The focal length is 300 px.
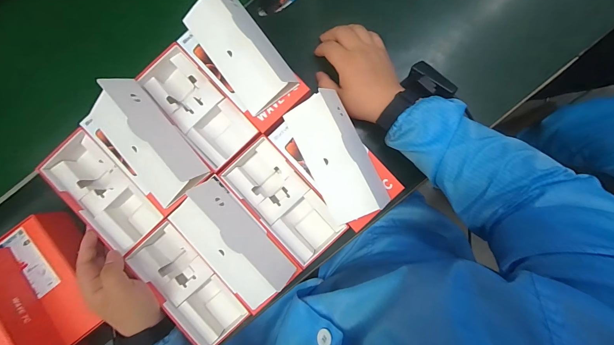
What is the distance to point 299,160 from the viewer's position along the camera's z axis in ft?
1.327

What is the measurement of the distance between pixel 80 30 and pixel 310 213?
0.877m

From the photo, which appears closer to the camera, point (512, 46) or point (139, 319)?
point (139, 319)

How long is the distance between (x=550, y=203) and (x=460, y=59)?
1.054ft

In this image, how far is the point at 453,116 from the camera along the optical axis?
1.204 feet

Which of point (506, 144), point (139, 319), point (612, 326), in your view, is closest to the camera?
point (612, 326)

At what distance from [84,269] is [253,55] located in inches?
13.94

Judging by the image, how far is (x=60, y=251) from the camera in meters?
0.433

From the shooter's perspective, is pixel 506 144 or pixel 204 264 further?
pixel 204 264

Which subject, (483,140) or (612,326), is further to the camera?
(483,140)

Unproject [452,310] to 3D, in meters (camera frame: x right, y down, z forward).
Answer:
(0.116, 0.110, 0.229)

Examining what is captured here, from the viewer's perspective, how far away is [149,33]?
97.3cm

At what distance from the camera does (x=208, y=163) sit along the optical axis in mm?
416

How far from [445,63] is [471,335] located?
45.8cm

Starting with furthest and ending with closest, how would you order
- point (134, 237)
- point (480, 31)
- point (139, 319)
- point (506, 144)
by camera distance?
point (480, 31)
point (134, 237)
point (139, 319)
point (506, 144)

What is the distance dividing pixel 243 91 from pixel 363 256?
0.315 m

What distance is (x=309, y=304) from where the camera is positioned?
1.169 ft

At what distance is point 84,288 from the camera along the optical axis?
38.2 cm

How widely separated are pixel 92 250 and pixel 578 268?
53.2 cm

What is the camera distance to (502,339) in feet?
0.634

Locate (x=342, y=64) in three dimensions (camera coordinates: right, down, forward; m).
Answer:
(0.050, -0.151, 0.413)

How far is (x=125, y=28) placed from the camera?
93.5 cm

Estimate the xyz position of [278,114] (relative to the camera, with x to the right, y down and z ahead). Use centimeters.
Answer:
(-3.9, -8.1, 41.3)
